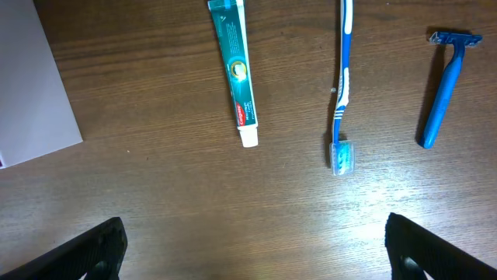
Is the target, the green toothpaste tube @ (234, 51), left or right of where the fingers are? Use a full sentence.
From the hand's current position, the green toothpaste tube @ (234, 51) is to the left.
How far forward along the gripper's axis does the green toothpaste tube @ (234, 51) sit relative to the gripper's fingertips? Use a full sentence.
The forward offset of the green toothpaste tube @ (234, 51) from the gripper's fingertips along the approach axis is 18.4 cm.
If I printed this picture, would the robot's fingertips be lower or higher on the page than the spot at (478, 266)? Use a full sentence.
In the picture, the robot's fingertips appear higher than the spot at (478, 266).
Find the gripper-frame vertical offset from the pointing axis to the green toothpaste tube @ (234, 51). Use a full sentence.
The TCP, moving up or down in the gripper's own frame to center on the green toothpaste tube @ (234, 51), needs to go 4.7 cm up.
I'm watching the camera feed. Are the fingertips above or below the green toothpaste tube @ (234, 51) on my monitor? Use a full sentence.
In the photo, the fingertips are below the green toothpaste tube @ (234, 51).
